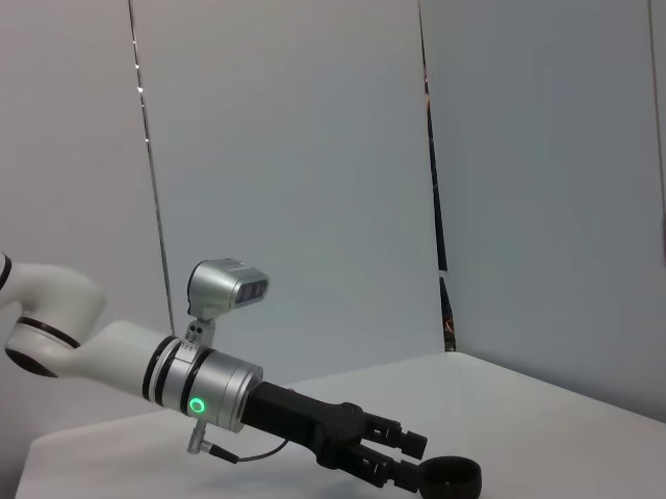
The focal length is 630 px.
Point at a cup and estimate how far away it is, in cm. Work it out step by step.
Position in the image: (449, 481)
Endpoints: (419, 477), (481, 477)
Size in the image = 481 − 419 = 62 px
Physical size ≈ 4.6 cm
Distance from the camera = focal length × physical size ÷ size in the image = 630 × 4.6 ÷ 62 = 46.7 cm
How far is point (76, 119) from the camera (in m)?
0.763
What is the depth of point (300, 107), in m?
0.863
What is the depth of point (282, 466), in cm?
60.0
